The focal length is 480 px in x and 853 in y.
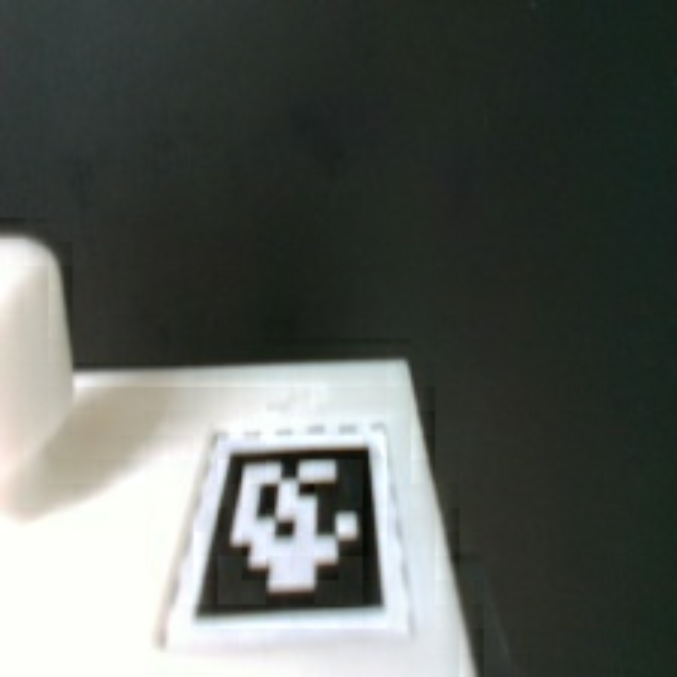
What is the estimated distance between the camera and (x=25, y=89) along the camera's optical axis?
0.406ft

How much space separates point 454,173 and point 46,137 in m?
0.109

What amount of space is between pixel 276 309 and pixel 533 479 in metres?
0.086

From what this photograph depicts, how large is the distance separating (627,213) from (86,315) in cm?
15.5

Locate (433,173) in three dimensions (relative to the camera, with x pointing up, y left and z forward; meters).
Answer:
(0.025, -0.025, 0.132)

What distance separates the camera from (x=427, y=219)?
5.30 inches

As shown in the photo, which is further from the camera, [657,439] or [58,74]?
[657,439]

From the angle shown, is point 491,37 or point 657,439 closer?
point 491,37

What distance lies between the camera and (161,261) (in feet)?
0.438

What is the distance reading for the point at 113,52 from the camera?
0.123 meters

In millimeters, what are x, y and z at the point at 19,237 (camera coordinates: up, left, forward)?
(15, 88, 130)

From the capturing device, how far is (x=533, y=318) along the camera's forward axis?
14.2 centimetres

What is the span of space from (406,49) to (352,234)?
1.22 inches

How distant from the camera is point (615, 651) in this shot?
0.545 feet

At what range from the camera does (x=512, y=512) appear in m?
0.154

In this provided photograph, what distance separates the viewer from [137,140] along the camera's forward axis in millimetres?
127
